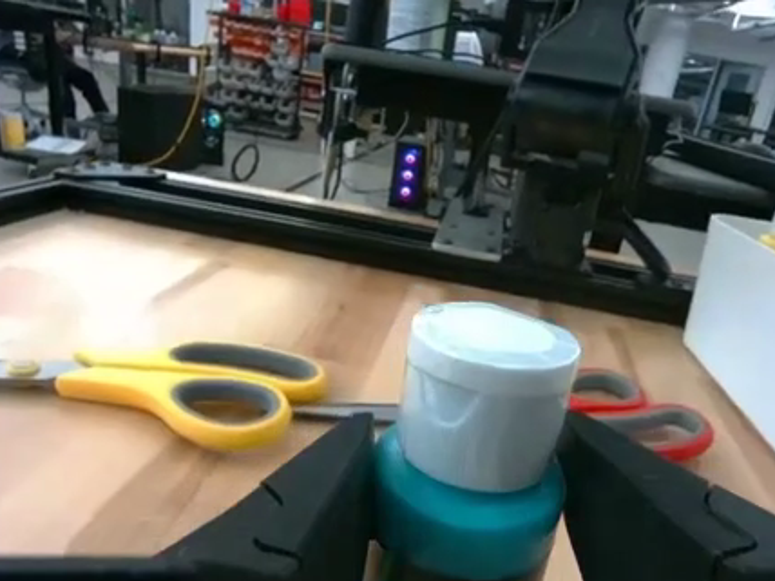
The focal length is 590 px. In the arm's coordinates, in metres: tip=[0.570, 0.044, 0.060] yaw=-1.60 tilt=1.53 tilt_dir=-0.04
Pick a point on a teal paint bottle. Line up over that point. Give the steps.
Teal paint bottle: pixel (469, 525)
Going straight down, the gripper lands at: (470, 433)
Error right in the picture ~ -0.002 m
Error up in the picture ~ -0.026 m
Picture right, in the arm's axes = (cos(yaw), sin(yaw)) = (cos(-1.60), sin(-1.60)) = (-0.029, -1.000)
Picture up, in the arm's axes = (-sin(yaw), cos(yaw)) = (1.000, -0.029)
Move = error right * picture right + error up * picture up = -0.002 * (-0.029, -1.000) + (-0.026) * (1.000, -0.029) = (-0.026, 0.003) m
Goal = tip + move = (0.570, 0.044) + (-0.026, 0.003) = (0.544, 0.047) m
Distance to move = sqrt((-0.026)**2 + 0.003**2) = 0.026 m
Lined up before the move (within 0.02 m)? 0.026 >= 0.02, so no
